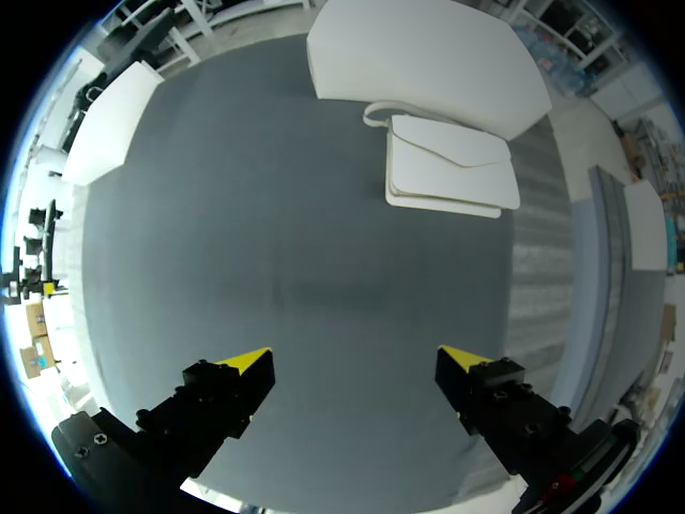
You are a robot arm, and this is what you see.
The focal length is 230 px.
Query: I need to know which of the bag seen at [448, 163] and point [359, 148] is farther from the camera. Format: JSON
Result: {"result": "point [359, 148]"}
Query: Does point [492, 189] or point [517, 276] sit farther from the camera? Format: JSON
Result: {"result": "point [517, 276]"}
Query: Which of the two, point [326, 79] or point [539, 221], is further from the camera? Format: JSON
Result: {"result": "point [539, 221]"}
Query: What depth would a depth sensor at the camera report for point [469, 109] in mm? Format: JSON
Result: {"result_mm": 281}
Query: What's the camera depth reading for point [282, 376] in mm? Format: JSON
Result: {"result_mm": 322}
